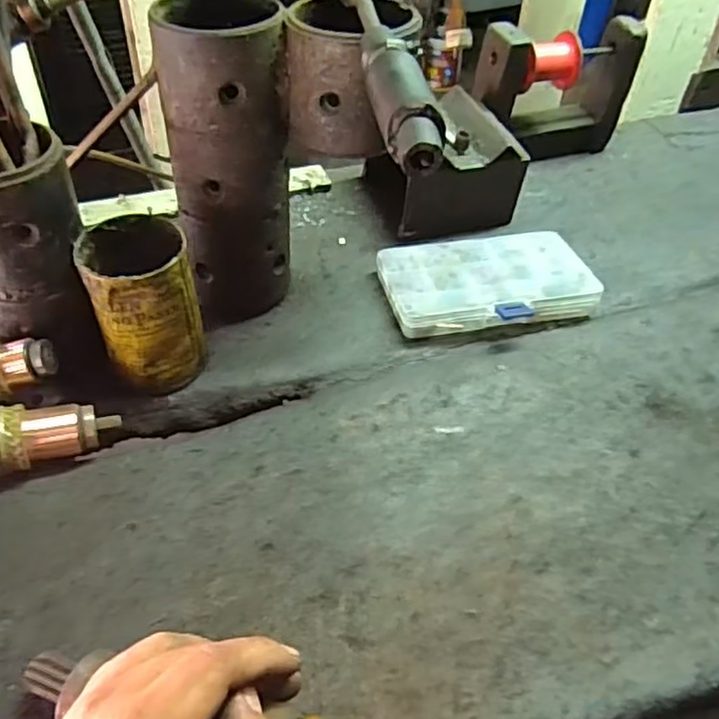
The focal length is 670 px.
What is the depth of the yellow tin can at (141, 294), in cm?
49.8
